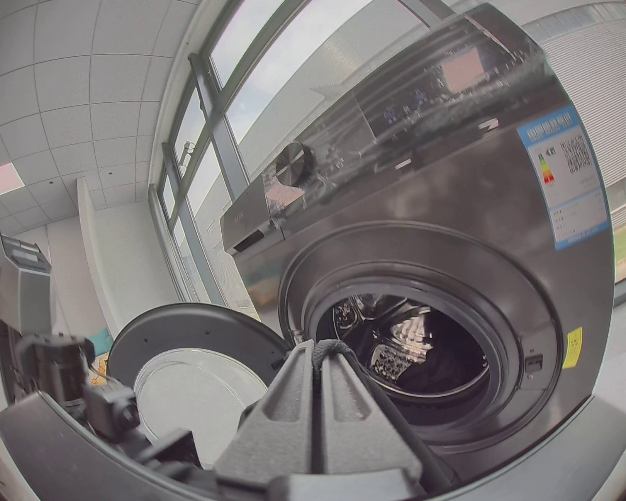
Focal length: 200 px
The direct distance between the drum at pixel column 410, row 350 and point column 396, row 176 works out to 54.4 centimetres.
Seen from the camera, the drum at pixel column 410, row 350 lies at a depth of 52.3 centimetres.
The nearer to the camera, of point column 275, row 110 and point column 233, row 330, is point column 233, row 330.
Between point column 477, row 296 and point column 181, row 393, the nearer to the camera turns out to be point column 477, row 296.
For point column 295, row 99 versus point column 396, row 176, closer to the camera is point column 396, row 176.
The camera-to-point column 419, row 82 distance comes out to 13.2 centimetres.
